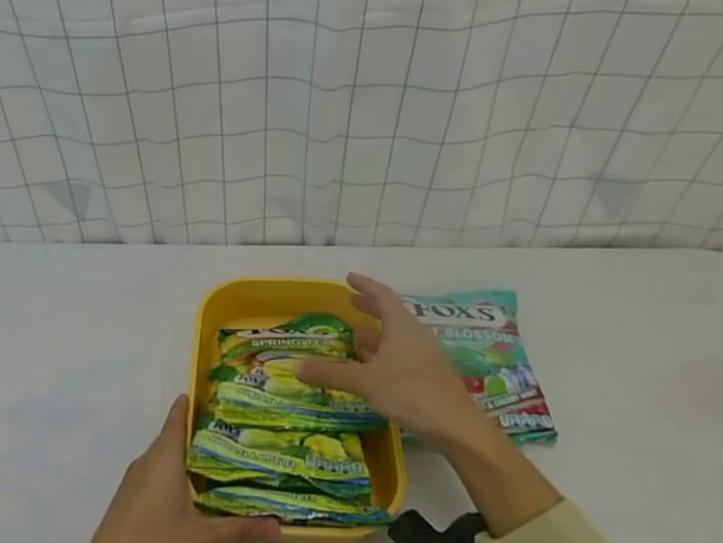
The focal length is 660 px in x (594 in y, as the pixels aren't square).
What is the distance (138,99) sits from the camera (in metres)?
0.575

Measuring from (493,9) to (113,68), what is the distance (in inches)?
12.79

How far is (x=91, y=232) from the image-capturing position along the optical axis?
711mm

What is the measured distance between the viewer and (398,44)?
0.569 meters

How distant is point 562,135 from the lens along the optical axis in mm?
701

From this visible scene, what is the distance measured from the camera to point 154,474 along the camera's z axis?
458 millimetres

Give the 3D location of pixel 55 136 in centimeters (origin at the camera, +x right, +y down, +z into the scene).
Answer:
(-29.8, -14.5, 60.0)

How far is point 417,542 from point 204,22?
18.16 inches

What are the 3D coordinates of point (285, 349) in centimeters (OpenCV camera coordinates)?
(-6.8, 7.6, 60.5)

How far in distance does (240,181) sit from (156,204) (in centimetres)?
9.7

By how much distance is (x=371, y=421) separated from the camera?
0.555 m

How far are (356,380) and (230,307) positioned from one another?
20.2 centimetres

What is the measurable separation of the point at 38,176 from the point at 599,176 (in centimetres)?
57.7

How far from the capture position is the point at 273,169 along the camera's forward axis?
2.240ft

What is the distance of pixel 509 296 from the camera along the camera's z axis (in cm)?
71.5

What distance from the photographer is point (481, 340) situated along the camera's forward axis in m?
0.660

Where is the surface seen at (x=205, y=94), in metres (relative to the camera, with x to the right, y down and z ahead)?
(-0.141, -0.181, 0.590)
